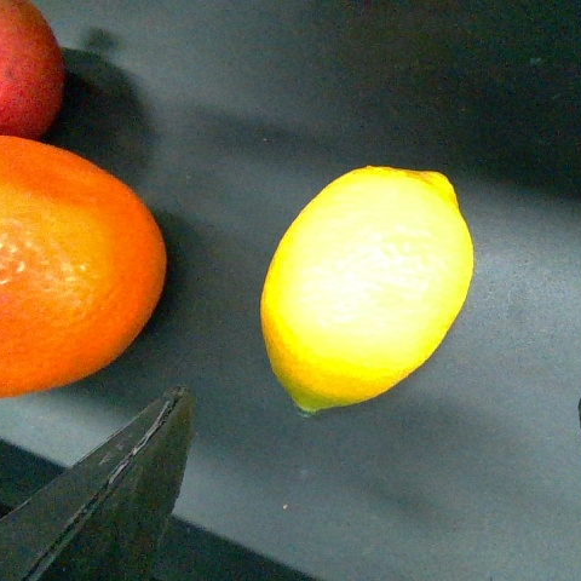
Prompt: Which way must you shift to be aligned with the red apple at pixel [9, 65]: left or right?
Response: From what I can see, left.

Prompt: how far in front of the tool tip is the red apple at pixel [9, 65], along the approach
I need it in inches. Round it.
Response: About 5 inches along the axis.

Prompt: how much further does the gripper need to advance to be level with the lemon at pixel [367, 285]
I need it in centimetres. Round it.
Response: Close to 4 centimetres.

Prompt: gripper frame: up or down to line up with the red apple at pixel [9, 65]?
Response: Move the gripper up.

